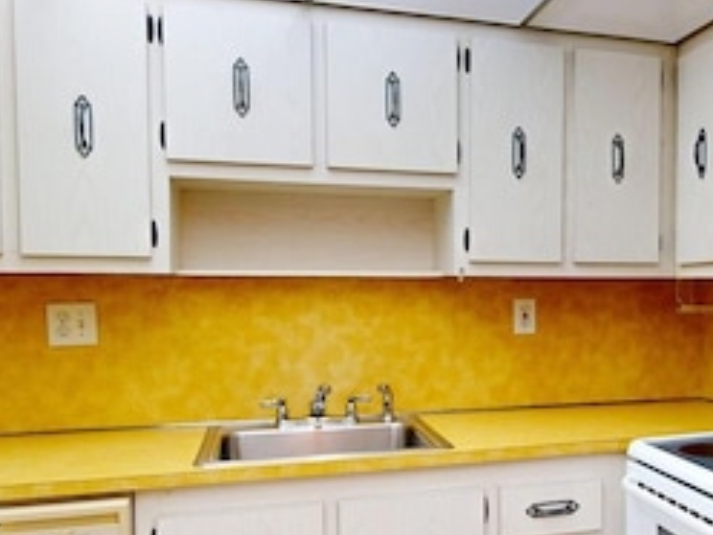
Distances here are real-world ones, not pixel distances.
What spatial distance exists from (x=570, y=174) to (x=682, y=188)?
0.36 m

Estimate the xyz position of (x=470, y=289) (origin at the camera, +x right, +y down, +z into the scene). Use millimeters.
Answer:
(391, 73, 2523)

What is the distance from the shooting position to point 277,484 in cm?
186

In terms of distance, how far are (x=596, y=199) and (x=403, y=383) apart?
0.85m

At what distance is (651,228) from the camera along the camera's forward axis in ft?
7.41

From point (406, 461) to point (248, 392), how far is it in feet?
2.34

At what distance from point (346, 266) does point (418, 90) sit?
1.95 feet

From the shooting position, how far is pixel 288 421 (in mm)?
2431

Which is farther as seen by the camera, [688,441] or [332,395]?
[332,395]

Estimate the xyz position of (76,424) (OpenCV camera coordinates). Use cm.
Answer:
(-77, 46, 238)

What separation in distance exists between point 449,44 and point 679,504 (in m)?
1.39

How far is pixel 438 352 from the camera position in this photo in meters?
2.49

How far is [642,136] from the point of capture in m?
2.27

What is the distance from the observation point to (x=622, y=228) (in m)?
2.25

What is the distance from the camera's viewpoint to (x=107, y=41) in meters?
2.11

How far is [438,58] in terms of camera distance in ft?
7.21

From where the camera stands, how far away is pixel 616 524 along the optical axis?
1.94 meters

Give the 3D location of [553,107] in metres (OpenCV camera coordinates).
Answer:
(0.60, -0.47, 2.23)

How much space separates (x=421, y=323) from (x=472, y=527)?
77cm

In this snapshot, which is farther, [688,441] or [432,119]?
[432,119]
